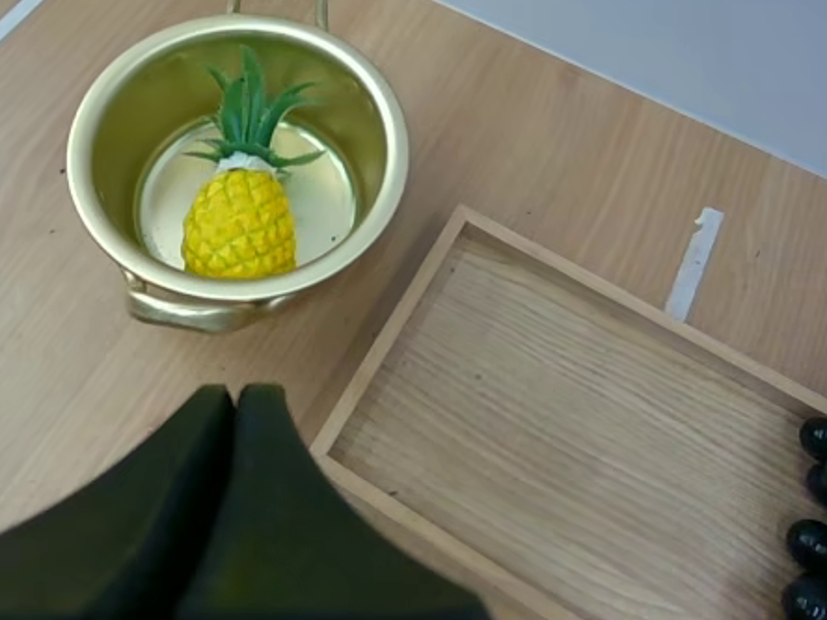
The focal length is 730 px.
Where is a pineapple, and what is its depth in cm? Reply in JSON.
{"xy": [237, 222], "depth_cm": 34.5}
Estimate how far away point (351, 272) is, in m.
0.399
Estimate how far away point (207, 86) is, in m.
0.409
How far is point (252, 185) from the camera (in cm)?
35.8
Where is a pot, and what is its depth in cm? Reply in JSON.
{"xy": [390, 164], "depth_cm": 34.9}
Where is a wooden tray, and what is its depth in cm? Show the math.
Position in the image: (595, 417)
Opposite edges: (510, 596), (661, 313)
Size in the image = sqrt((661 - 510)^2 + (596 - 313)^2) = 321 px
Physical size: about 15.7 cm
Depth = focal length * physical size / size in the image = 730 * 15.7 / 321 = 35.7 cm
